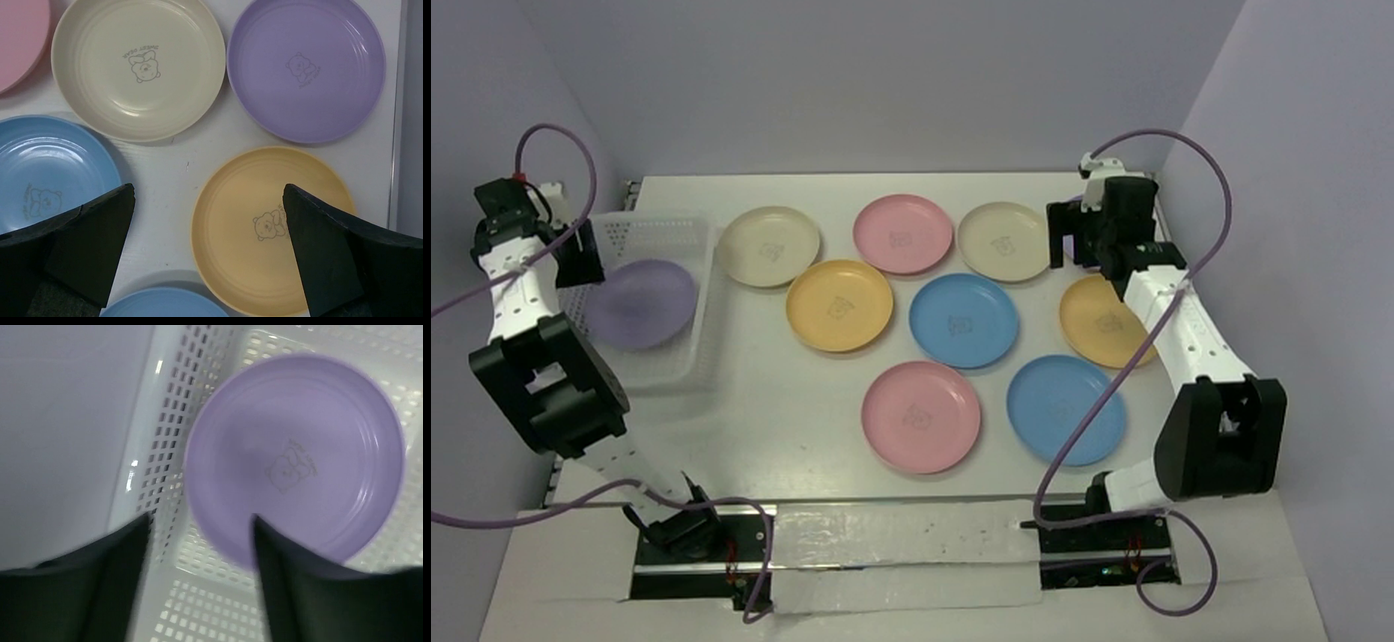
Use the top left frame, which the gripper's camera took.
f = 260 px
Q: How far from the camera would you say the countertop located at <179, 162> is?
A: About 31.9 cm.
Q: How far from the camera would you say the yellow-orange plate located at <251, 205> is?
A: About 32.1 cm.
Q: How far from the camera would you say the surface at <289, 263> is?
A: About 32.0 cm.
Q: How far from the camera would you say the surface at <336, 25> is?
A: About 33.8 cm.
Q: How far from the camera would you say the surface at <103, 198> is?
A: About 11.8 cm.
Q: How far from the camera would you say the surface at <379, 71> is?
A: About 32.4 cm.
